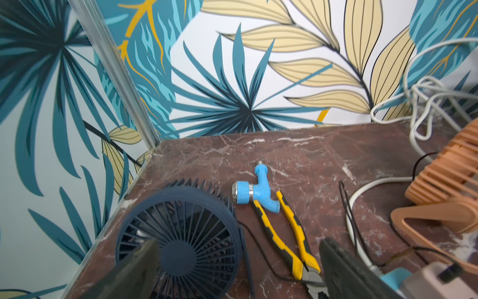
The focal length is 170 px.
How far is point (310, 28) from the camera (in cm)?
36.6
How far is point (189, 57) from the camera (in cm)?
40.4
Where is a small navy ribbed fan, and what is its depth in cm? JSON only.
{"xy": [181, 246], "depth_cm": 17.1}
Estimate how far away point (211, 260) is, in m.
0.173
